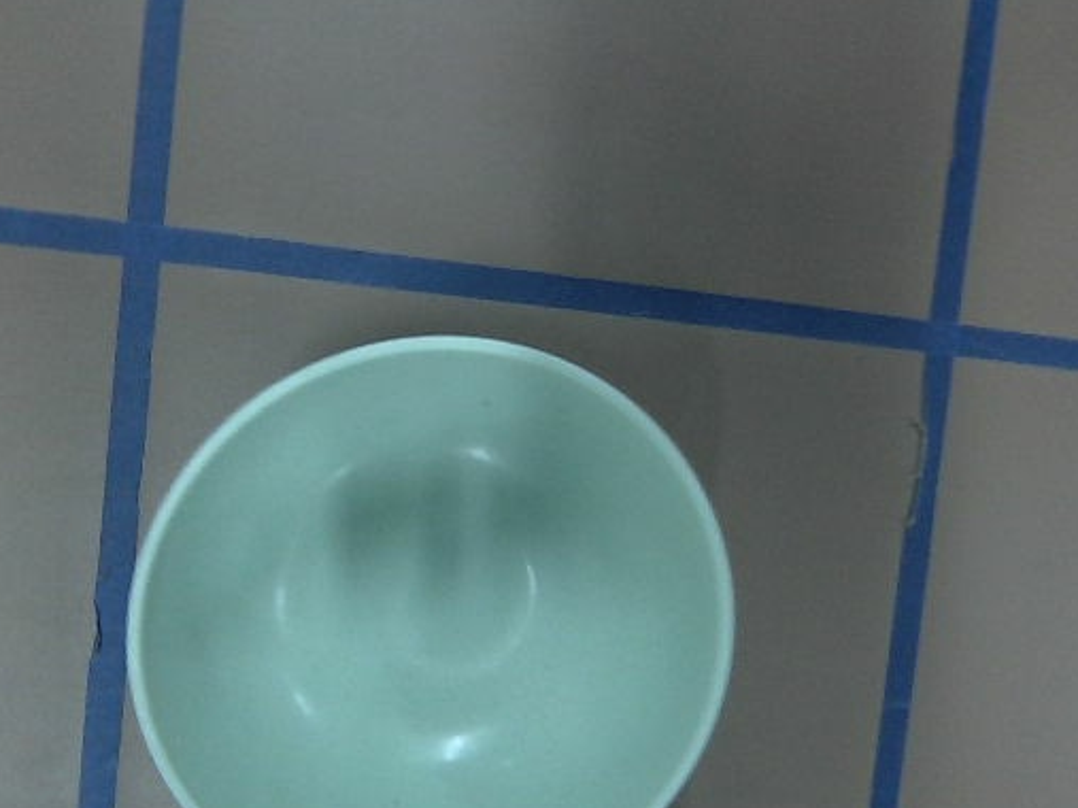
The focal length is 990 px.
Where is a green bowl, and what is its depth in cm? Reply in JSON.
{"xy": [432, 615], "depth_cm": 29.0}
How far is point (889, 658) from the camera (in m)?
0.316
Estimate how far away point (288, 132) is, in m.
0.278
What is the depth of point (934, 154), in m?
0.305
